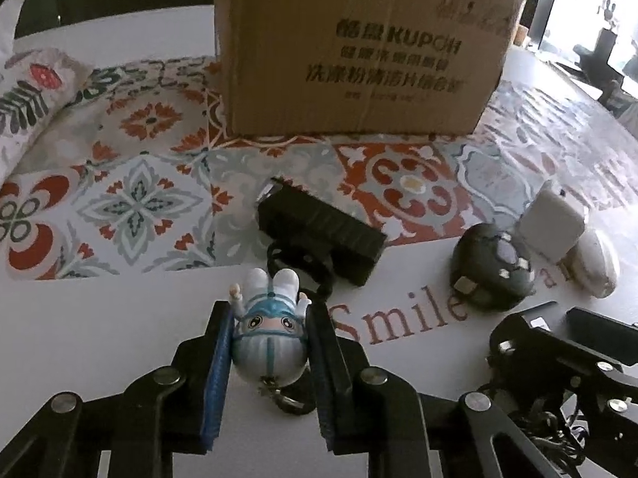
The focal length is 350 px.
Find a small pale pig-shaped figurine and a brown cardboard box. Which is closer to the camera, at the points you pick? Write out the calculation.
Small pale pig-shaped figurine: at (268, 335), depth ~ 10.2 cm
Brown cardboard box: at (337, 33), depth ~ 19.3 cm
Depths: 10.2 < 19.3
Closer: small pale pig-shaped figurine
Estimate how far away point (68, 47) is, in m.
0.413
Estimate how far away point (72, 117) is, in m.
0.269
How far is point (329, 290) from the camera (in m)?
0.161
